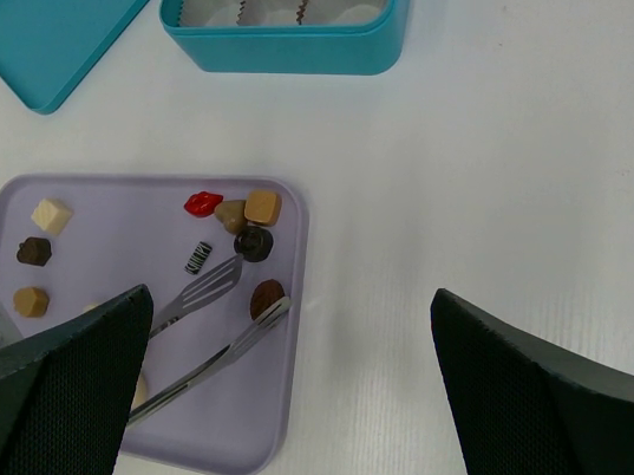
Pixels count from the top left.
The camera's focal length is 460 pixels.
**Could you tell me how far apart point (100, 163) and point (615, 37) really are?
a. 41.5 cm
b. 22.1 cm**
a.

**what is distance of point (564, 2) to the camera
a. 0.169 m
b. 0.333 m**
b.

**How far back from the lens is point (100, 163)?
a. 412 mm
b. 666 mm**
a.

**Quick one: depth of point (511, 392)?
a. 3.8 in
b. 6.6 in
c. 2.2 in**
a.

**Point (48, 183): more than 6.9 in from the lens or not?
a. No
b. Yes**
b.

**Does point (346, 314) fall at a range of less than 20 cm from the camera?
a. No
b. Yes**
a.

